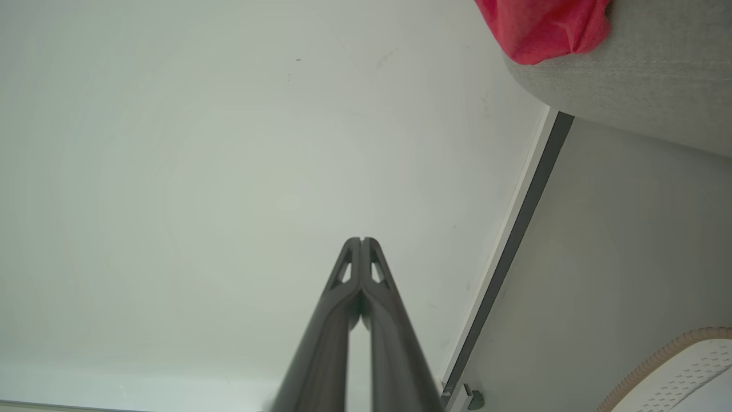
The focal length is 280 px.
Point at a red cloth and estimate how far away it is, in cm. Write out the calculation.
Position in the image: (545, 29)
Edges: (492, 32), (608, 32)
Span in pixels = 608 - 492 = 116 px
True span ~ 7.8 cm
Depth = focal length * true span / span in pixels = 280 * 7.8 / 116 = 18.8 cm
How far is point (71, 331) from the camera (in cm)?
82.7
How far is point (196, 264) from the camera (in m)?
0.734
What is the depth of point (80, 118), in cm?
53.5
